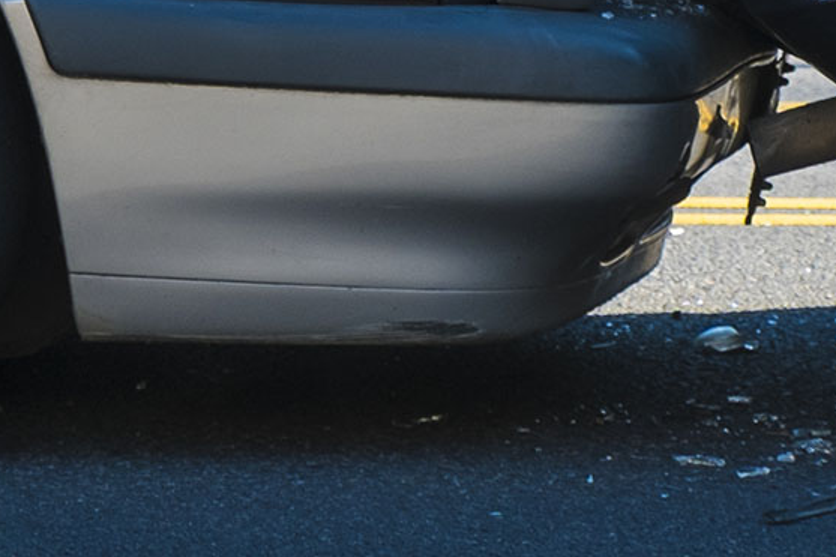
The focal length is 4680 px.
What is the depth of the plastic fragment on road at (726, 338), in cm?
748.4
